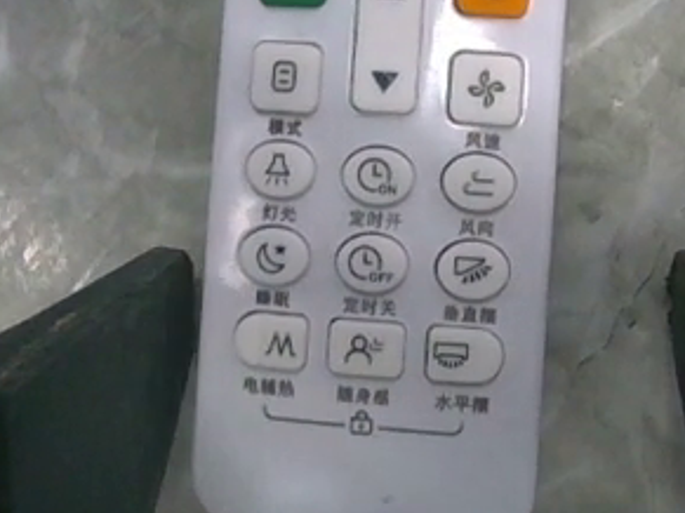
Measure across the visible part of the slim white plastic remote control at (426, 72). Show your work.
Real size ≈ 4.5 cm
Edge pixels: (222, 59), (558, 81)
Size in the image = √((558 - 222)² + (81 - 59)²) = 337 px
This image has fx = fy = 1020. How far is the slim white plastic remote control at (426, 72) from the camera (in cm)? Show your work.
Depth = focal length · real size / size in the image = 1020 · 4.5 / 337 = 13.6 cm
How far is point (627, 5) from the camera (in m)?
0.156
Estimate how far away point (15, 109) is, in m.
0.157
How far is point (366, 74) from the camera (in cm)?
13.4
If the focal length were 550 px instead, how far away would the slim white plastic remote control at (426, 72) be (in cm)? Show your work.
Depth = focal length · real size / size in the image = 550 · 4.5 / 337 = 7.3 cm
